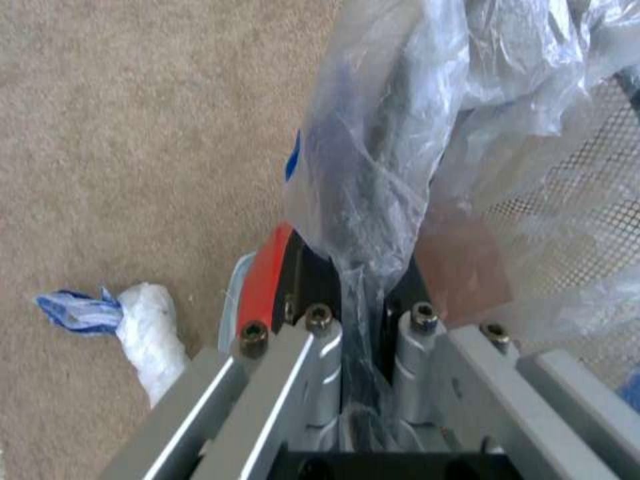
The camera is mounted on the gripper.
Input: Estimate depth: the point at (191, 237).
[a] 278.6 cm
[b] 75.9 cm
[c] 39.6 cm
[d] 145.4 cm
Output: [c] 39.6 cm
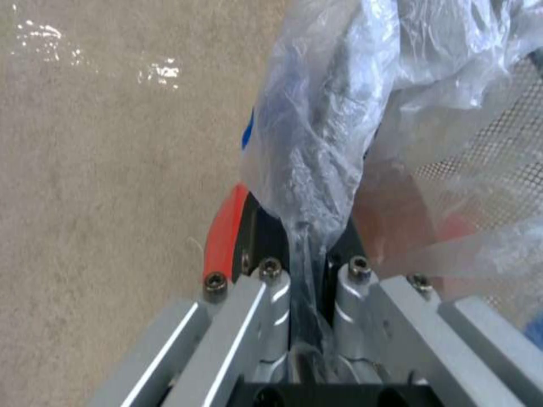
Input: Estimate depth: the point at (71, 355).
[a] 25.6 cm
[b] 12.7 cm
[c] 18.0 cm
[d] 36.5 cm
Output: [d] 36.5 cm
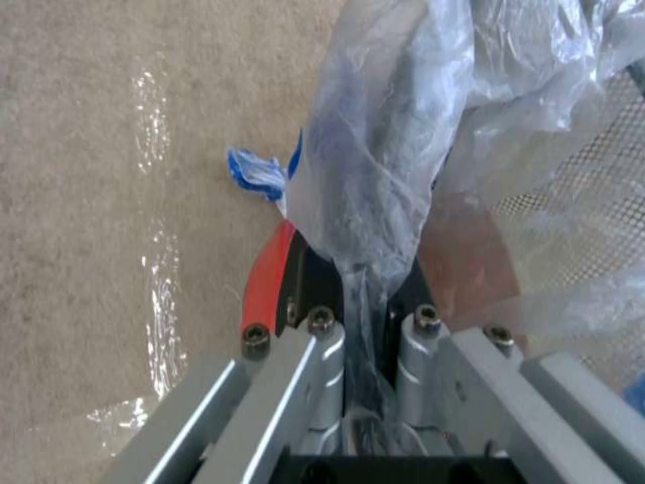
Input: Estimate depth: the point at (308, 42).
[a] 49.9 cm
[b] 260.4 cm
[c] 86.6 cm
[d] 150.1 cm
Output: [a] 49.9 cm
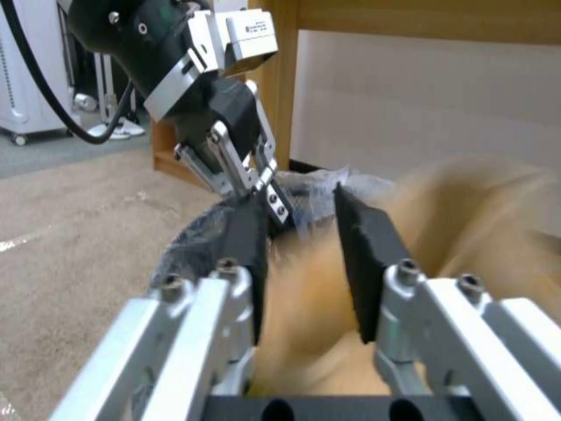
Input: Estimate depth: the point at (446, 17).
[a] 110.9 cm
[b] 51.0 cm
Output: [a] 110.9 cm
